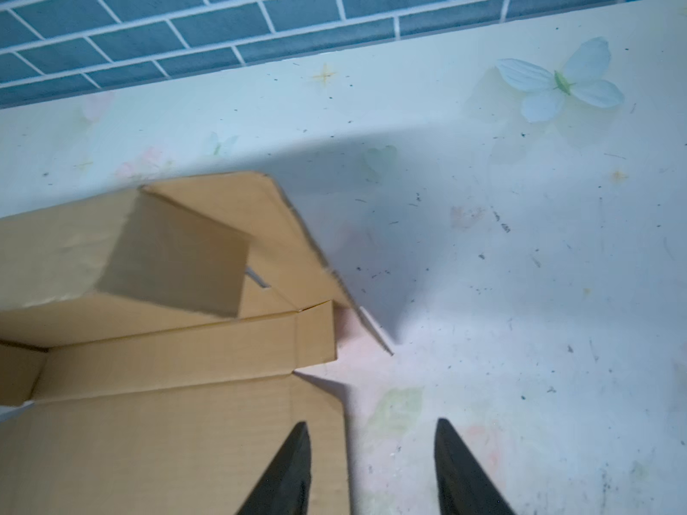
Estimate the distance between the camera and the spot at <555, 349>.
204 millimetres
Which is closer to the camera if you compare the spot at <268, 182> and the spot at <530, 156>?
the spot at <268, 182>
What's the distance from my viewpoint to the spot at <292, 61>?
380 millimetres
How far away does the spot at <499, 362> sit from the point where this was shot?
211 millimetres
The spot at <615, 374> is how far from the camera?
189 millimetres
